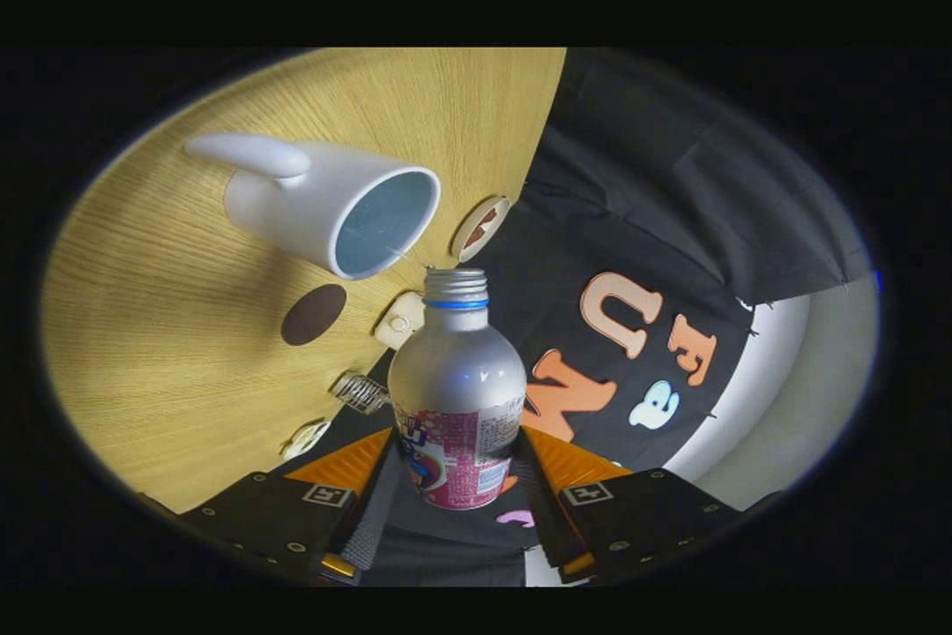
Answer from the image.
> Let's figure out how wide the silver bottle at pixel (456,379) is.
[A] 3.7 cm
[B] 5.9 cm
B
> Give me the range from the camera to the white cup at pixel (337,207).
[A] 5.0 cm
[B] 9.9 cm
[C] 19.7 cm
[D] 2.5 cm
B
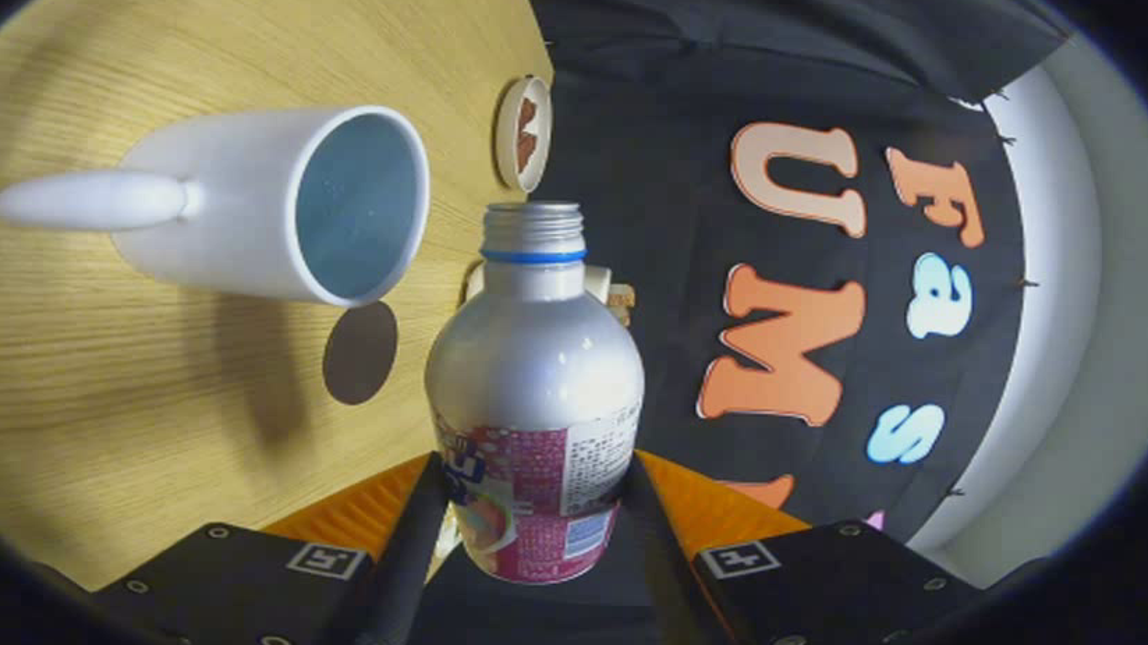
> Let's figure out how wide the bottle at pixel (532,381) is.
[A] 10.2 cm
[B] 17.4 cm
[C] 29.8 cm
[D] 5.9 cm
D
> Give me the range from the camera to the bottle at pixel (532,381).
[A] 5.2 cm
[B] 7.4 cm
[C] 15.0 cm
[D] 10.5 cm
D
